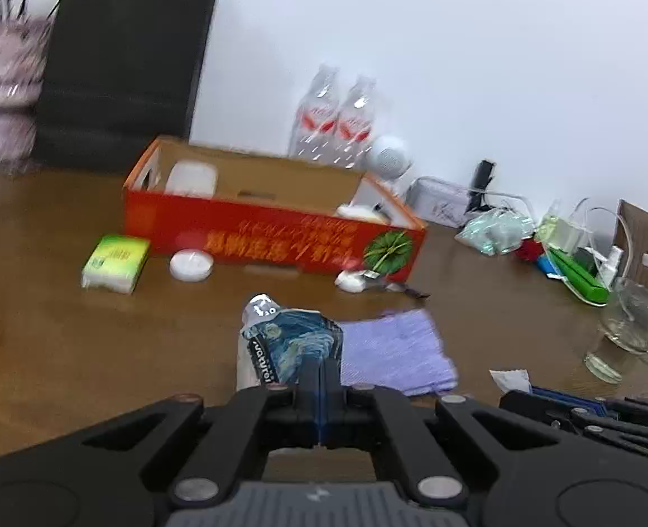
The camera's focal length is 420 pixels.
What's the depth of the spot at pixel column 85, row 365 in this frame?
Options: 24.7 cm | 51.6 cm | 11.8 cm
24.7 cm
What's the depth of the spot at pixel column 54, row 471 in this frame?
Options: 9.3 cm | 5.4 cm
5.4 cm
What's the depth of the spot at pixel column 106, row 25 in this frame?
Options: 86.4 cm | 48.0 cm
48.0 cm
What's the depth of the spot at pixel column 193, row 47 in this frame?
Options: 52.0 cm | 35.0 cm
52.0 cm
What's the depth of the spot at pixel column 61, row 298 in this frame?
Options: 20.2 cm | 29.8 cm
29.8 cm
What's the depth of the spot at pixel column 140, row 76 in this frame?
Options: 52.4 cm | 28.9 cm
52.4 cm
